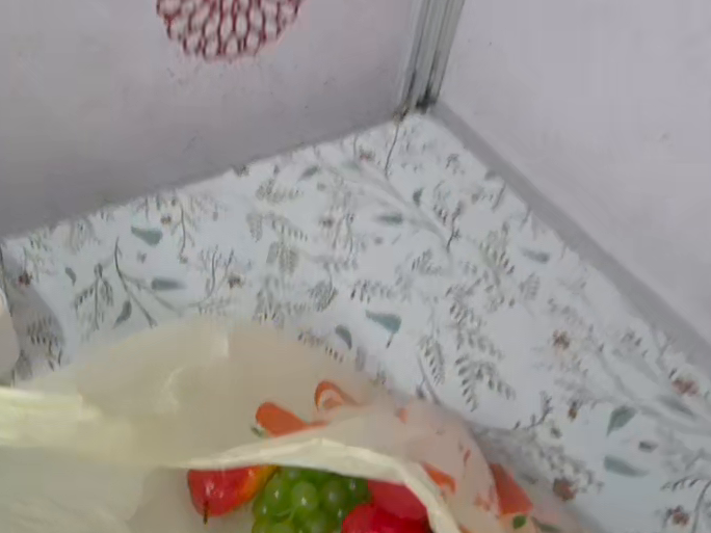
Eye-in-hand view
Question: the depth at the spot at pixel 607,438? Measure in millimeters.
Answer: 565 mm

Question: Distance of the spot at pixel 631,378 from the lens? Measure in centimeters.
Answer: 60.8 cm

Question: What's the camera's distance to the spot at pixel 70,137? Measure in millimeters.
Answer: 635 mm

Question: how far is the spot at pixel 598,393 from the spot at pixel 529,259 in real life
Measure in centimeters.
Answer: 13.9 cm

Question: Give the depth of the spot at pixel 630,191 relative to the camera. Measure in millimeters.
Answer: 685 mm

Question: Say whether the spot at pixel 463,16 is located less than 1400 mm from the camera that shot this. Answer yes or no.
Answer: Yes

